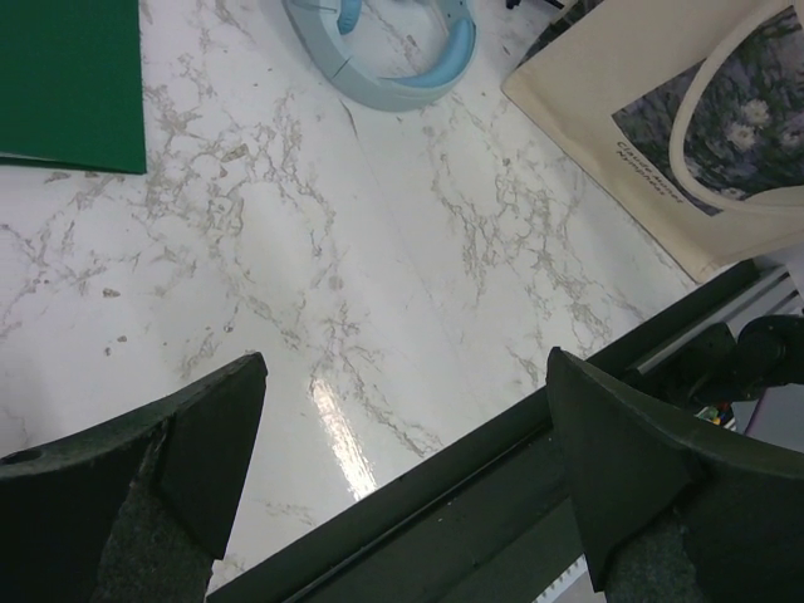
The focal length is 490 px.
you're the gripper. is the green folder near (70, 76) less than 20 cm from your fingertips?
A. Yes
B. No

B

